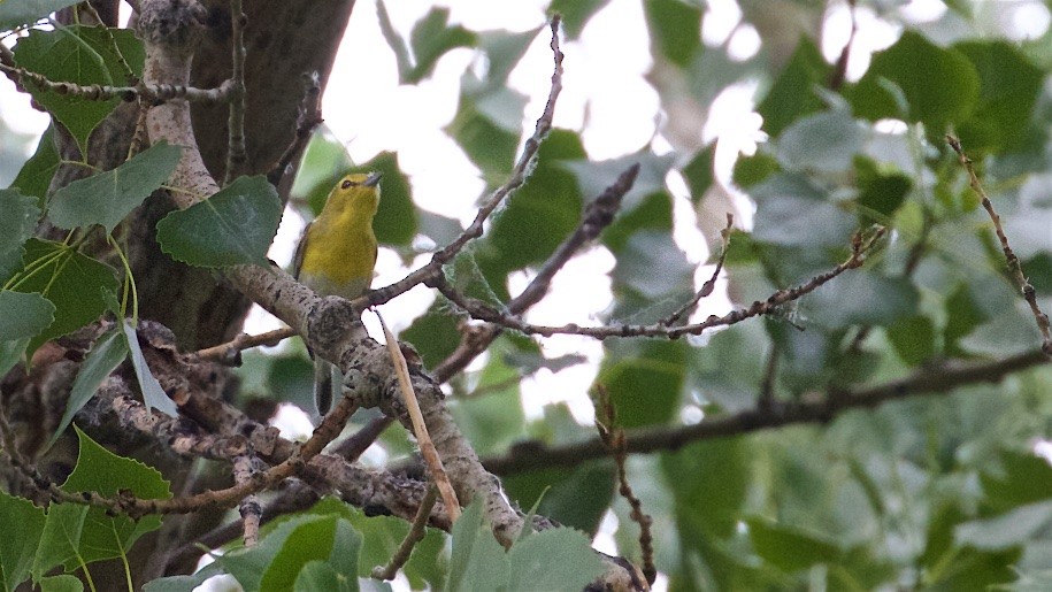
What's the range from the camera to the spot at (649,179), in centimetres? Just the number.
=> 81.3
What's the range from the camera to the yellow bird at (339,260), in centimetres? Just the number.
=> 94.1
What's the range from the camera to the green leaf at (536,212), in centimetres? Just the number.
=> 81.7
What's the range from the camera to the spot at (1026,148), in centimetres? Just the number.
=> 80.8
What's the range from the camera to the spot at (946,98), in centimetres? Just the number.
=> 77.0
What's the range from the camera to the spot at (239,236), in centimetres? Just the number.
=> 52.9
